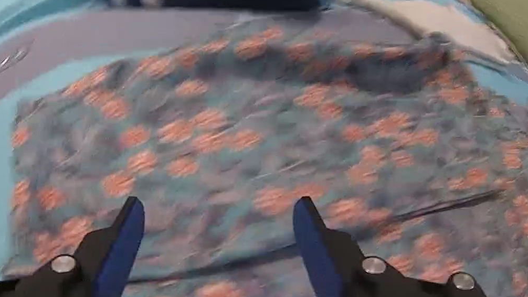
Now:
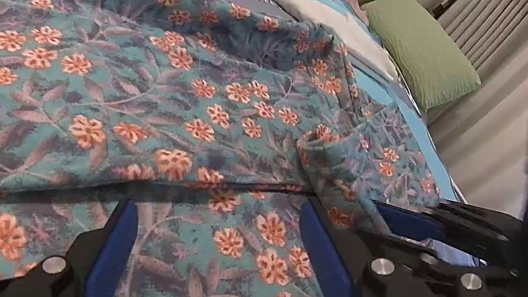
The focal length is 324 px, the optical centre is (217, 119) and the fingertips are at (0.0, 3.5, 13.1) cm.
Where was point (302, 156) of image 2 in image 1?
[448, 173]
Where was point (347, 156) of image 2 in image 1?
[486, 159]
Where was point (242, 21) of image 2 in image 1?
[368, 58]
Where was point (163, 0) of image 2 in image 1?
[296, 58]
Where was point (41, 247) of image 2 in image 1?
out of view
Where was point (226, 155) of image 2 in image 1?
[388, 191]
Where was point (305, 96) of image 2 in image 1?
[438, 113]
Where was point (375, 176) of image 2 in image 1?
[514, 169]
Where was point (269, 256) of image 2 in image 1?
[432, 271]
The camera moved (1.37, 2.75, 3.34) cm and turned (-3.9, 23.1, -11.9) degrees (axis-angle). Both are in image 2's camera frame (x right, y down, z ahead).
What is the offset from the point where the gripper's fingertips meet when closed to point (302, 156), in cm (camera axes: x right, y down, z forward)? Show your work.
Same point in image 1: (448, 173)
Lens distortion: too large to triangulate
Depth ≈ 21.8 cm
Right of the camera ≈ 5.9 cm
Down from the camera ≈ 2.6 cm
Offset = (right, down, depth) − fingertips = (5.9, 2.6, 21.8) − (0.0, 3.5, 13.1) = (5.9, -0.9, 8.7) cm
Would the fingertips close on that exact spot? no
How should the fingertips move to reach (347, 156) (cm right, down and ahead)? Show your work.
Same point in image 1: (486, 159)
Lens distortion: too large to triangulate
Depth ≈ 20.3 cm
Right of the camera ≈ 8.7 cm
Down from the camera ≈ 2.4 cm
Offset = (right, down, depth) − fingertips = (8.7, 2.4, 20.3) − (0.0, 3.5, 13.1) = (8.7, -1.1, 7.2) cm
Would the fingertips close on that exact spot? no
